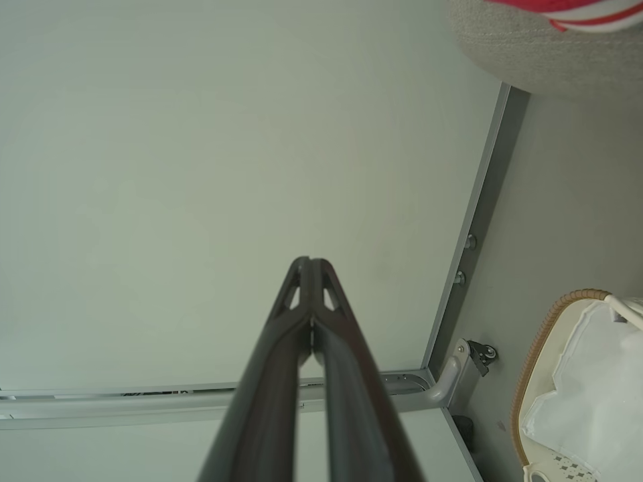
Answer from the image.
Query: Where along the depth axis is the point at (202, 114), counting from the camera (meters)?
Result: 0.553m.
Query: Where along the depth axis is the point at (170, 131), counting from the camera (meters)?
Result: 0.557m.
Query: Where along the depth axis is the point at (570, 59), counting from the camera (meters)?
Result: 0.201m.
Query: Where along the depth axis is the point at (609, 284), counting from the camera (meters)?
Result: 0.495m.
Query: Where along the depth axis is the point at (124, 326), counting from the camera (meters)?
Result: 0.736m.
Query: Where along the depth axis is the point at (64, 346), counting from the camera (meters)?
Result: 0.738m.
